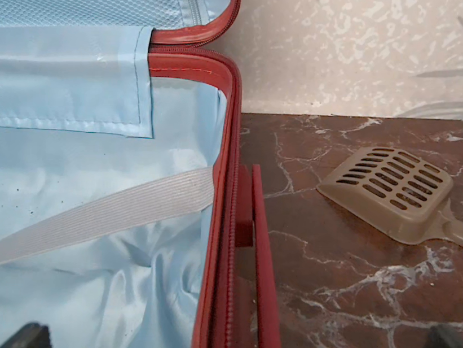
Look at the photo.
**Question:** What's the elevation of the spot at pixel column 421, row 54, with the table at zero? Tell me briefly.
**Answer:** It's 69 mm up.

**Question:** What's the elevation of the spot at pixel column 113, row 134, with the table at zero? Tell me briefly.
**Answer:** It's 63 mm up.

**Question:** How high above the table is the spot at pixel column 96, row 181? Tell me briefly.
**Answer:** It's 21 mm up.

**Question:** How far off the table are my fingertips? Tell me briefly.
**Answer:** I'd estimate 142 mm.

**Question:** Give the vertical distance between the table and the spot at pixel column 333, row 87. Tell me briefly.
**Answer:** Its height is 22 mm.

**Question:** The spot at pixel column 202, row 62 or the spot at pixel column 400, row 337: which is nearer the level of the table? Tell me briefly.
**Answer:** The spot at pixel column 400, row 337 is lower.

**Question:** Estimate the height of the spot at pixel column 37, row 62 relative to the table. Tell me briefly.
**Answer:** Its height is 117 mm.

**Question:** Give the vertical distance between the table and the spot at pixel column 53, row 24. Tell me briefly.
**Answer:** Its height is 133 mm.

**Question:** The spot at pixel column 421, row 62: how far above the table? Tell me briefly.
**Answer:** It's 59 mm up.

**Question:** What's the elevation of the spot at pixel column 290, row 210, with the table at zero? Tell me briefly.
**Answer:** Its height is 0 mm.

